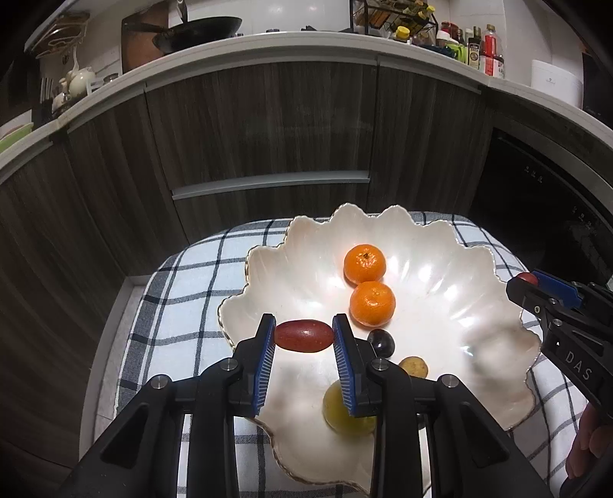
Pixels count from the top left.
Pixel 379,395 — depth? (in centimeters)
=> approximately 6.4 cm
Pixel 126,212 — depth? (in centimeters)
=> approximately 60.5 cm
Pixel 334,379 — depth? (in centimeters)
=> approximately 18.2 cm
